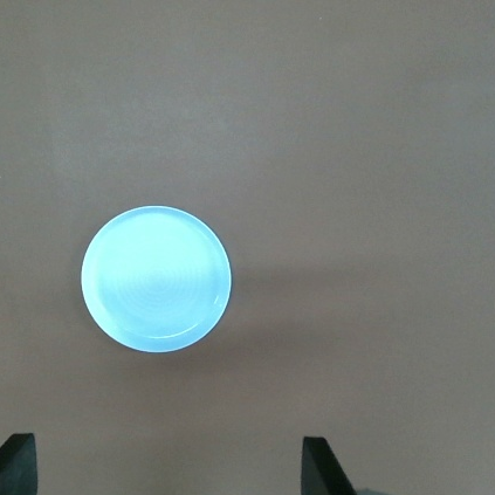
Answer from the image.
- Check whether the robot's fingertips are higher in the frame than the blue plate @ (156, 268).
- no
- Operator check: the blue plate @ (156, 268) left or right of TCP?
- left
